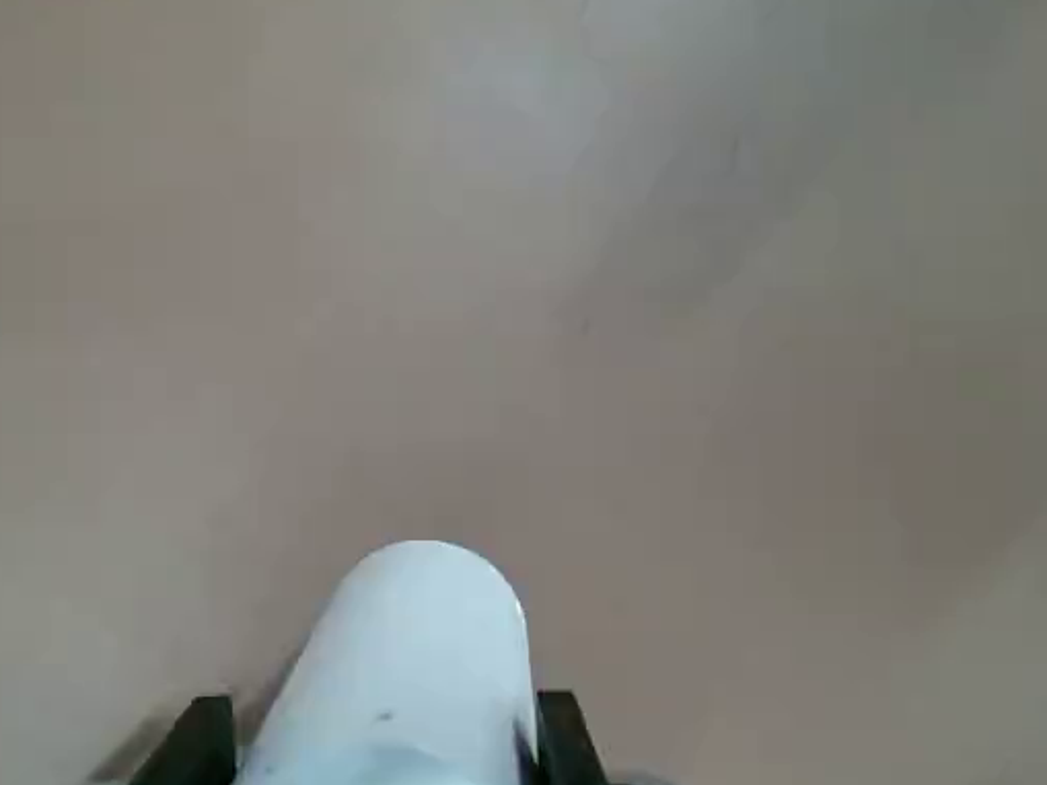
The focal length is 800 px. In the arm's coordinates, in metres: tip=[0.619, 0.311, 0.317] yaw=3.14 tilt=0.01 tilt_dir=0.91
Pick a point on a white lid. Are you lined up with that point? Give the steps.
White lid: at (400, 722)
Going straight down, the gripper lands at: (389, 715)
Gap right in the picture ≈ 0.005 m
Gap up in the picture ≈ 0.016 m
Picture right, in the arm's axes = (cos(yaw), sin(yaw)) = (cos(3.14), sin(3.14)) = (-1.000, 0.002)
Picture up, in the arm's axes = (-sin(yaw), cos(yaw)) = (-0.002, -1.000)
Move = gap right · picture right + gap up · picture up = 0.005 · (-1.000, 0.002) + 0.016 · (-0.002, -1.000) = (-0.005, -0.016) m
Goal = tip + move = (0.619, 0.311) + (-0.005, -0.016) = (0.614, 0.295) m
Length of the move = √((-0.005)² + (-0.016)²) = 0.017 m
Lined up (within 0.02 m)? 0.017 < 0.02, so yes
